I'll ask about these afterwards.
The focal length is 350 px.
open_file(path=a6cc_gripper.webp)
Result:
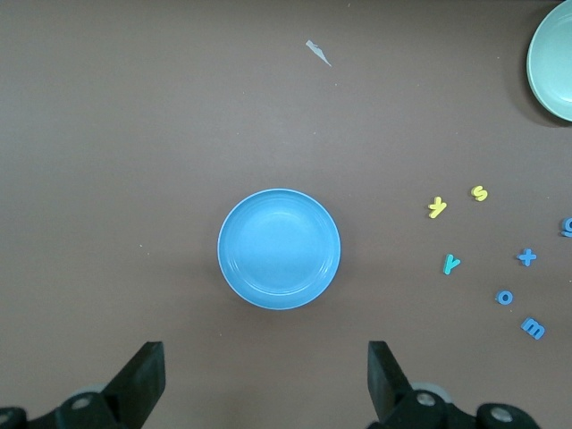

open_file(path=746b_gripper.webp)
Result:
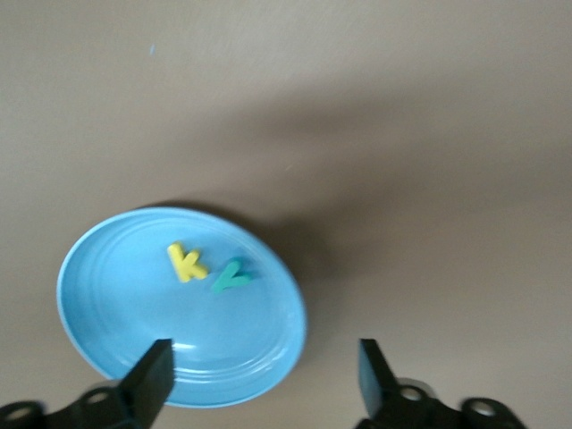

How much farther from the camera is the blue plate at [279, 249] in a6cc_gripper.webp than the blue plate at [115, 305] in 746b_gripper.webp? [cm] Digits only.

28.4

